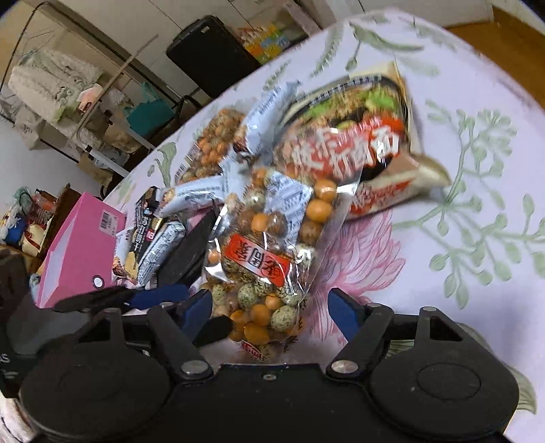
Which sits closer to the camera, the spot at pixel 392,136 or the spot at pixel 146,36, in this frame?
spot at pixel 392,136
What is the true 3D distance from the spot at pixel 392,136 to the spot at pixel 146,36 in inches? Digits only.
70.0
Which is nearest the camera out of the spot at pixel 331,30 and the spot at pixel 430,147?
spot at pixel 430,147
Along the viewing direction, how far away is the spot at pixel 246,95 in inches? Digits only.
14.8
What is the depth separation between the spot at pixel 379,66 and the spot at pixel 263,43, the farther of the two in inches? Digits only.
43.6
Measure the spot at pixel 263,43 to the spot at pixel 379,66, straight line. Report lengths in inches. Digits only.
61.3
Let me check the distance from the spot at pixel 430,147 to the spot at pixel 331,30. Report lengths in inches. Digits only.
13.4
